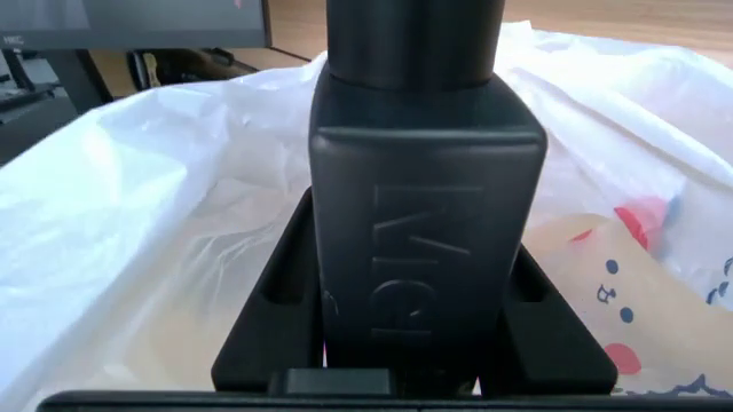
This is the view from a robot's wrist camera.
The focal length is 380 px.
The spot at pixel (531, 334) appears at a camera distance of 7.2 cm.
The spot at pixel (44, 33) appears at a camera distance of 33.7 cm.
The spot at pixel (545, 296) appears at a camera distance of 8.1 cm.
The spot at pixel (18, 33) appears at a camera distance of 34.0 cm.
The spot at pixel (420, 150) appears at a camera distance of 5.6 cm.
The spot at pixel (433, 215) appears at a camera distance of 6.1 cm.
